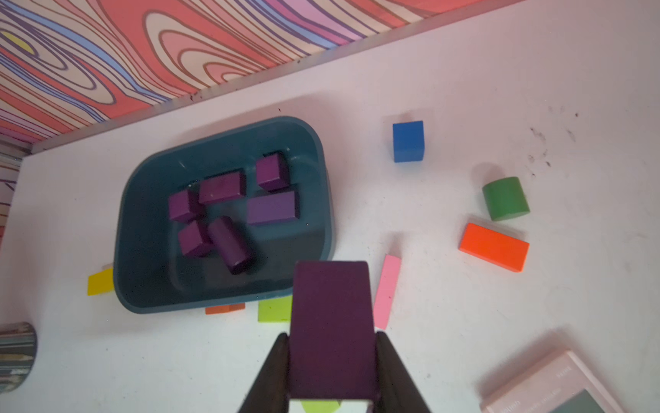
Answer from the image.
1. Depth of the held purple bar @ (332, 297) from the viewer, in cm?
9.6 cm
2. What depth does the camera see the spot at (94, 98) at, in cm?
42.4 cm
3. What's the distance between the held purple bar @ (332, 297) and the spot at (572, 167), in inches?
11.0 in
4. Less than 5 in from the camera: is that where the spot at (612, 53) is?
No
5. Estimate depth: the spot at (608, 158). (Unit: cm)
23.7 cm
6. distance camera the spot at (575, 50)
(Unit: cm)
26.5 cm
